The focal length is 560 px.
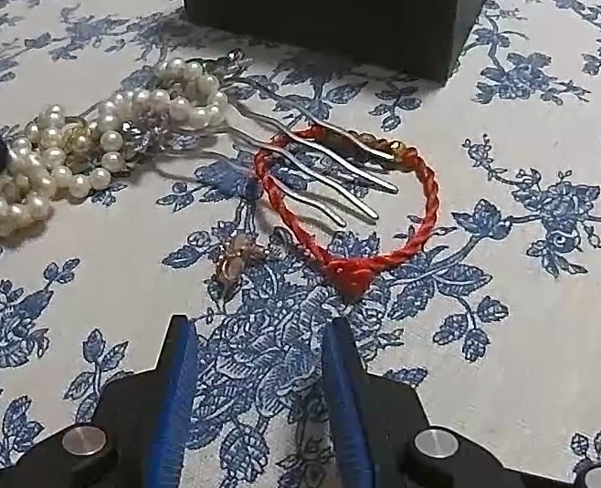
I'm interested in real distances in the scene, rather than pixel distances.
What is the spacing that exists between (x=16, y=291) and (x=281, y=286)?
80 mm

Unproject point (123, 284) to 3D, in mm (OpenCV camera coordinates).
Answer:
(-51, 12, 157)

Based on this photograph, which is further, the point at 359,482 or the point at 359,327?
the point at 359,327

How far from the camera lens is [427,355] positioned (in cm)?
14.0

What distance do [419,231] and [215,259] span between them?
6.1 centimetres

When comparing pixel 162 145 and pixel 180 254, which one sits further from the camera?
pixel 162 145

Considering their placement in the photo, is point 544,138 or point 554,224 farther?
point 544,138

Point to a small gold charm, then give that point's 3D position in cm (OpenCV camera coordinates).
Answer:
[240, 259], at (-1.7, 0.4, 15.6)

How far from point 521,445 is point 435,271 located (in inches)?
2.20

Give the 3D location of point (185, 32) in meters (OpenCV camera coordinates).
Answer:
(-0.054, -0.100, 0.249)

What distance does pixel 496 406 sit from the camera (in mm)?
130

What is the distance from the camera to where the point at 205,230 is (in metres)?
0.170

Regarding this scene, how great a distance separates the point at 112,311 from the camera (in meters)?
0.151

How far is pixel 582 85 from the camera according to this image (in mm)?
216

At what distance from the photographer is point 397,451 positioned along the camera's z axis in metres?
0.082

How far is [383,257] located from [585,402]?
0.229 feet

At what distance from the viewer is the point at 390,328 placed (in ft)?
0.479

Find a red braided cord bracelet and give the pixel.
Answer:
[354,202]

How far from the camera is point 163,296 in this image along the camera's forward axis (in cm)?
15.4
